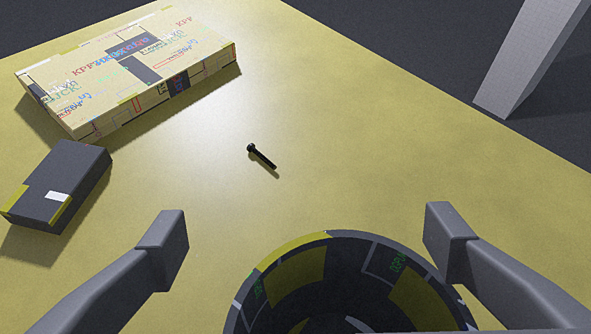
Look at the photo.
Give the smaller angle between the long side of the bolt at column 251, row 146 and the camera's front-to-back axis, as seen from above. 46°.
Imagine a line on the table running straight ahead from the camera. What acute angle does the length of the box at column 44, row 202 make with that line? 11°.
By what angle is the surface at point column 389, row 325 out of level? 70°.
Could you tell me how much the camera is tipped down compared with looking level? 51°.
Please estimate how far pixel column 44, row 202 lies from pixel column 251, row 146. 5.7 inches.
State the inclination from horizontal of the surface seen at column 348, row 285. 75°.
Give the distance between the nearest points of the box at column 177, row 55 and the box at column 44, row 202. 0.2 inches.
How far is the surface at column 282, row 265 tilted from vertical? 2°.
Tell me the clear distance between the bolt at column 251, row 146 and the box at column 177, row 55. 3.7 inches.
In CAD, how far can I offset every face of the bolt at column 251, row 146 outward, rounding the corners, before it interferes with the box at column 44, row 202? 4.0 inches.
